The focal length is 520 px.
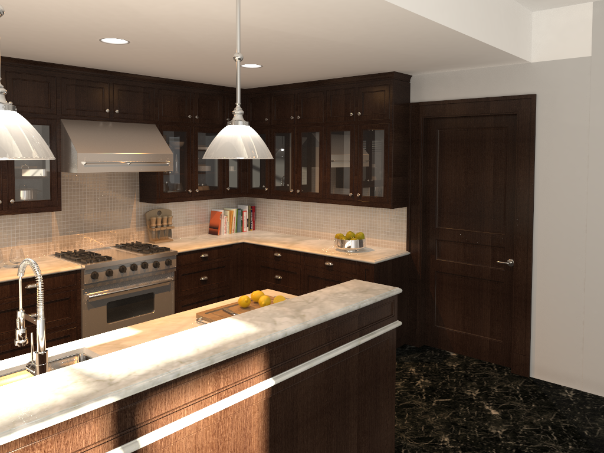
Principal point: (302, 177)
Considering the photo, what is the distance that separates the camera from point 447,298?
16.0 feet

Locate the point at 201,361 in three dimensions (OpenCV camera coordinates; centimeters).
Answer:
(-36, 66, 186)

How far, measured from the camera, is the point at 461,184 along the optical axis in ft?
15.6

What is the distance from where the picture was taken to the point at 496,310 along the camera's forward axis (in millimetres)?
4584

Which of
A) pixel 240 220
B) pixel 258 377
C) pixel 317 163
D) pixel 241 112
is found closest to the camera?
pixel 258 377

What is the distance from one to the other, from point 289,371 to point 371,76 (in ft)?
10.8

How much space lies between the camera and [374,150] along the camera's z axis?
4.91 meters

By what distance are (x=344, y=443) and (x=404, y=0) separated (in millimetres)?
2259

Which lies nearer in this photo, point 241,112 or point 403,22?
point 241,112

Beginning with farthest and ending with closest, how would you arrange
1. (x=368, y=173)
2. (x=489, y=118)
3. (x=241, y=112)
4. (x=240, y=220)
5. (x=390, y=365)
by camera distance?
(x=240, y=220) → (x=368, y=173) → (x=489, y=118) → (x=390, y=365) → (x=241, y=112)

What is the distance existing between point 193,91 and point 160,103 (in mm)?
436

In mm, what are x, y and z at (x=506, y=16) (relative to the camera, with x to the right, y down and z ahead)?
(1498, -1173, 3805)

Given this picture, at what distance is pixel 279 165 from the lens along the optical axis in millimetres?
5720

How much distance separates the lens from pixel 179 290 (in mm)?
5063

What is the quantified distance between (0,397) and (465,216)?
399 cm

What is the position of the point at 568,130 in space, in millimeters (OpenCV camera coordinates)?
(2089, -370, 4075)

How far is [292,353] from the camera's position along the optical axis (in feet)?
7.40

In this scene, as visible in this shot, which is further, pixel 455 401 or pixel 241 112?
pixel 455 401

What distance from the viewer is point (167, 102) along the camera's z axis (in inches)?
207

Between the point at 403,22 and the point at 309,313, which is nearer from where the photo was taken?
the point at 309,313

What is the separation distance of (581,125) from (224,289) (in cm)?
368

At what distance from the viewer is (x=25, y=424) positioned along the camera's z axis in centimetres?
141

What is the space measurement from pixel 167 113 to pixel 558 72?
3.58 metres
